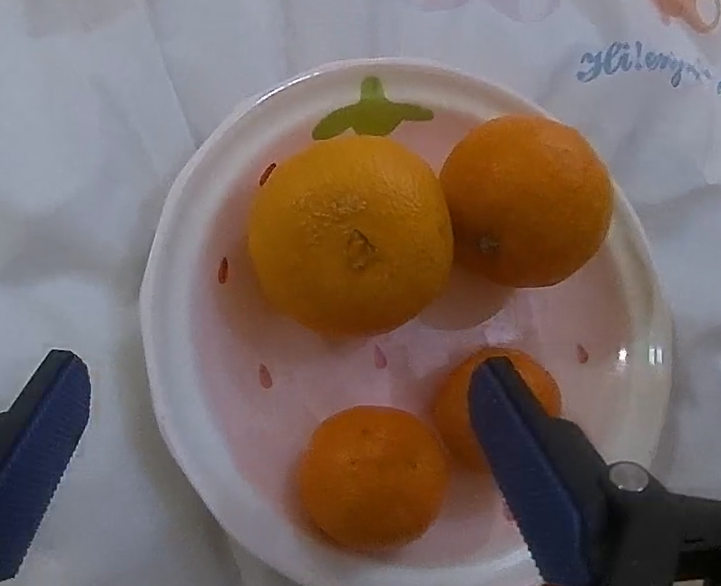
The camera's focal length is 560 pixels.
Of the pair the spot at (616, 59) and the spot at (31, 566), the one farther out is the spot at (616, 59).
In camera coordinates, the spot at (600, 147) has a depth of 23.7 cm.
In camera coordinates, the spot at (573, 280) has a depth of 22.4 cm.
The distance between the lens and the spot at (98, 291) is 16.4 cm.
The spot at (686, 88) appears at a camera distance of 24.9 cm.
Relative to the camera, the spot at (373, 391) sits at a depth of 19.3 cm.
